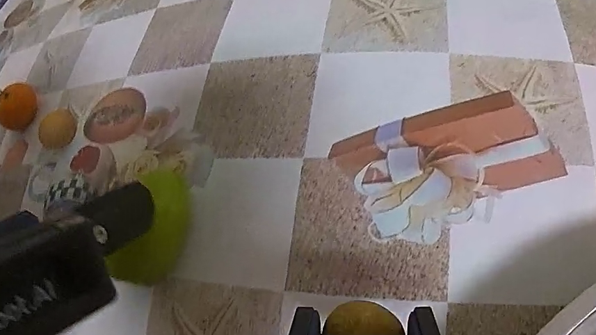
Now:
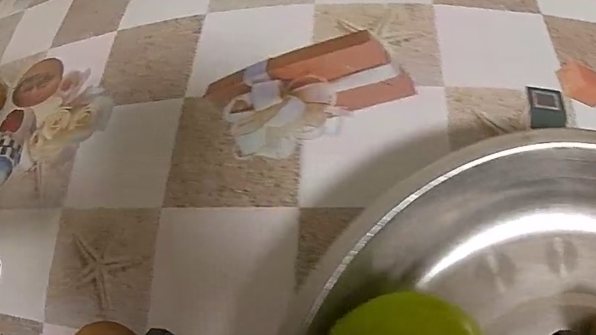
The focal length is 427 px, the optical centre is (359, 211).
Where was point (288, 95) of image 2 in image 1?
[429, 167]
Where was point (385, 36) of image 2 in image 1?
[530, 100]
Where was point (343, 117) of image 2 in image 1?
[492, 198]
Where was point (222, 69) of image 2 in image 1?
[347, 126]
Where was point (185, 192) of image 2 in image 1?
[313, 276]
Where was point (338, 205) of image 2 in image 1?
[490, 301]
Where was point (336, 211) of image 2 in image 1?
[487, 308]
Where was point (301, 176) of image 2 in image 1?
[450, 266]
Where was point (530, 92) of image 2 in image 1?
out of view
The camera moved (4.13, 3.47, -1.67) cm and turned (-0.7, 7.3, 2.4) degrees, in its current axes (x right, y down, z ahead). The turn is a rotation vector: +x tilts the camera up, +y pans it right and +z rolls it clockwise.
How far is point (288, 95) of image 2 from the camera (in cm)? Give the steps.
In image 1: (429, 167)
Lens distortion: small
Corrected for the turn = (429, 167) rotated by (0.7, -7.3, -2.4) degrees = (372, 161)
Disparity in x = 372 - 288 = 84 px
Pixels from centre = 372 - 359 = 13 px
Depth = (focal length * move right - pixels from centre * move ahead) / disparity = (427 * 4.13 - 13 * (-1.67)) / 84 = (1763.51 - (-21.71)) / 84 = 1785.22 / 84 = 21.3 cm
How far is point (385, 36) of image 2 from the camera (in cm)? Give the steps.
In image 1: (530, 100)
Lens distortion: too large to triangulate
Depth by eye ~ 21.3 cm
